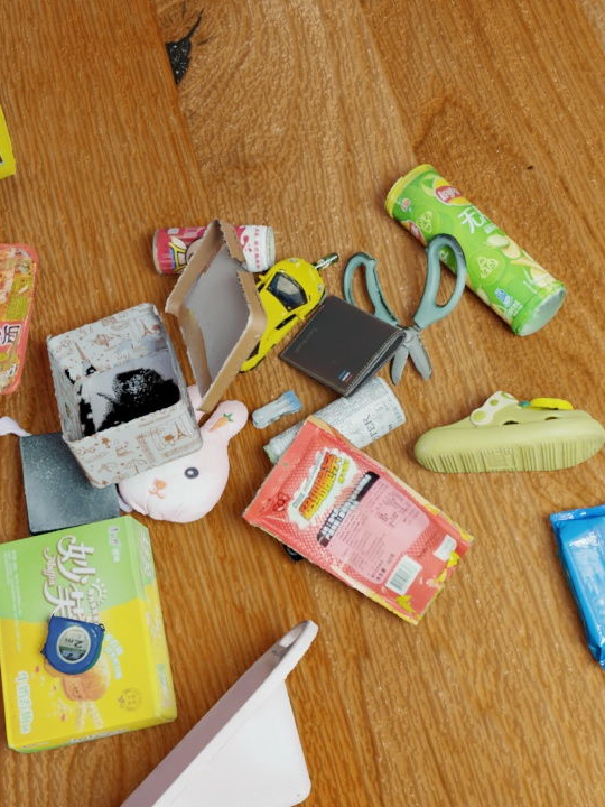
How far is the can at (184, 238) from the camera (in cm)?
117.8
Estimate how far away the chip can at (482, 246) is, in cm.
112.2
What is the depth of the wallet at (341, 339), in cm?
111.1
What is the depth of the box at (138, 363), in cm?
107.3
